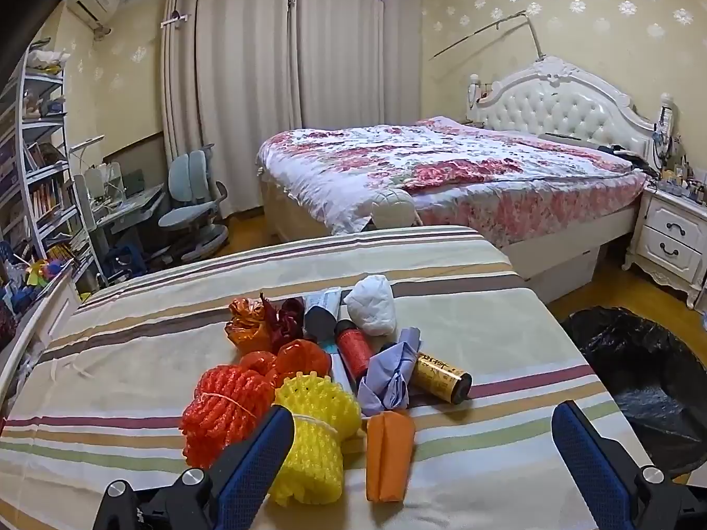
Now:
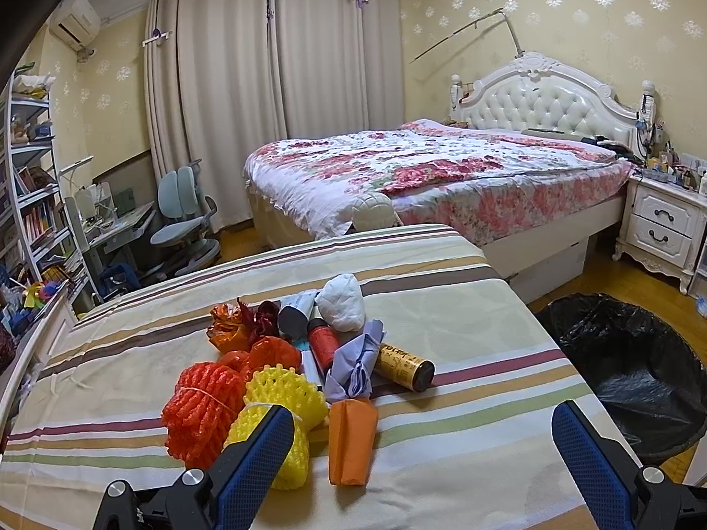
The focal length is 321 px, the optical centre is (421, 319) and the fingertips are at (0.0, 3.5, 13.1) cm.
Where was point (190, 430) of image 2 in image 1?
[215, 442]
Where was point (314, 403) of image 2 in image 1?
[350, 414]
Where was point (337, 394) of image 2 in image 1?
[372, 404]
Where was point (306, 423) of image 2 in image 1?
[341, 434]
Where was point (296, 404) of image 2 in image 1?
[331, 415]
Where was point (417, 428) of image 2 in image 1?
[454, 442]
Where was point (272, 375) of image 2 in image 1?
[306, 383]
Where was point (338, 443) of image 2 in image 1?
[378, 458]
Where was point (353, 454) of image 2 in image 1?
[392, 470]
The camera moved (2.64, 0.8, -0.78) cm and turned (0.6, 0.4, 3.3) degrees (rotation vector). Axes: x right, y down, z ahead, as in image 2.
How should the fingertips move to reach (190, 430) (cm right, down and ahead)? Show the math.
In image 1: (215, 442)
Lens distortion: too large to triangulate
Depth by eye ~ 13.8 cm
Right of the camera ~ -13.0 cm
Down from the camera ~ 6.2 cm
From the fingertips = (right, down, depth) - fingertips = (-13.0, 6.2, 13.8) - (0.0, 3.5, 13.1) = (-13.0, 2.7, 0.7) cm
Would closing now pinch that exact spot? no
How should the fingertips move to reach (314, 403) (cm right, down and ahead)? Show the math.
In image 1: (350, 414)
Lens distortion: too large to triangulate
Depth by eye ~ 18.5 cm
Right of the camera ~ -6.6 cm
Down from the camera ~ 5.2 cm
From the fingertips = (right, down, depth) - fingertips = (-6.6, 5.2, 18.5) - (0.0, 3.5, 13.1) = (-6.6, 1.7, 5.4) cm
Would closing now pinch that exact spot? no
